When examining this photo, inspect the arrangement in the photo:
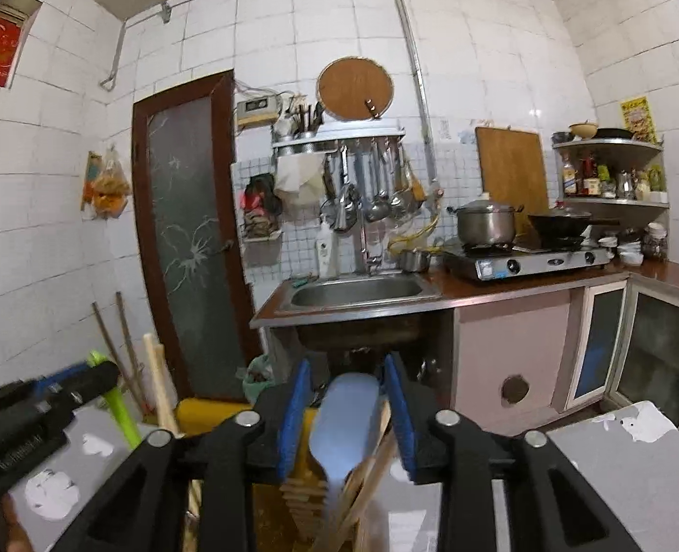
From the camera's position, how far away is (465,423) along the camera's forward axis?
6.8 centimetres

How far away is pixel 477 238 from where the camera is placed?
1039mm

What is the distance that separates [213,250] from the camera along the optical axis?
1426mm

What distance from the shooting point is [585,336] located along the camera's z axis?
89.2cm

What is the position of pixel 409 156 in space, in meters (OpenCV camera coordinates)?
(0.327, -0.569, 1.324)

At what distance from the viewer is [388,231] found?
1.348 meters

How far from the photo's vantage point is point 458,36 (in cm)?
119.3

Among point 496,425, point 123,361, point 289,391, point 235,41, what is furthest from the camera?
point 123,361

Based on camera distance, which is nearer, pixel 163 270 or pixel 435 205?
pixel 435 205

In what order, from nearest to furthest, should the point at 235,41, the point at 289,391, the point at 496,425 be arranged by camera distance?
the point at 289,391 → the point at 496,425 → the point at 235,41

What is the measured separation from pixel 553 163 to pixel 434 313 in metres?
1.253

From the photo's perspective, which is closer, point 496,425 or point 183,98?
point 496,425

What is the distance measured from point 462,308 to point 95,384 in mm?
929

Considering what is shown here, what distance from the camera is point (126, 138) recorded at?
1.275 m

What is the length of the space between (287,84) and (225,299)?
113.5 centimetres

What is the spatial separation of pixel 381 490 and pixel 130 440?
23.6 centimetres

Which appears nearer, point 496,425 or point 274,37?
point 496,425

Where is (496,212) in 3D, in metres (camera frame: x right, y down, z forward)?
(0.576, -0.238, 0.982)

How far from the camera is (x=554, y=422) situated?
0.985 metres

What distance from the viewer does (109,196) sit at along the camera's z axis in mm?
1255

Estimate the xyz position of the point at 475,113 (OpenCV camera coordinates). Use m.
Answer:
(0.699, -0.849, 1.283)

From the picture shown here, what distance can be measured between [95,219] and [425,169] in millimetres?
1804

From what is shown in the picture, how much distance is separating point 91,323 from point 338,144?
155.2 cm
